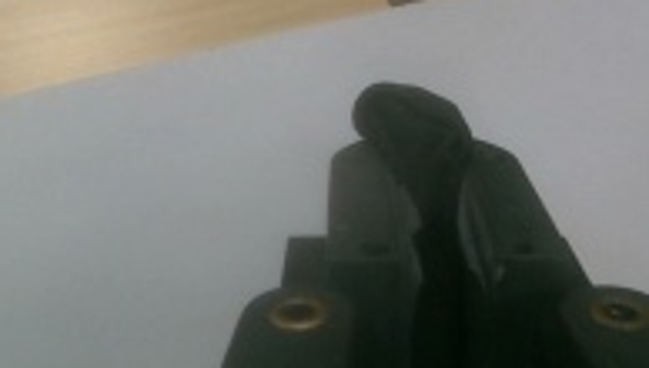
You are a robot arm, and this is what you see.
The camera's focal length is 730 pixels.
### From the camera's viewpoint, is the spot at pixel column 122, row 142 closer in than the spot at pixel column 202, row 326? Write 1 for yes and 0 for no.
0

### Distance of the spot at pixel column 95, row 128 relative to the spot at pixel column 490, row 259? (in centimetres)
22.1 centimeters

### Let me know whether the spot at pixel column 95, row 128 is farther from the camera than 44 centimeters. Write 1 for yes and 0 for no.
0

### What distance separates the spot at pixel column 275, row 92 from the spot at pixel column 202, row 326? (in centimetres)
11.5 centimeters

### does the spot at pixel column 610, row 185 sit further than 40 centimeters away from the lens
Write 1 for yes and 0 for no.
0

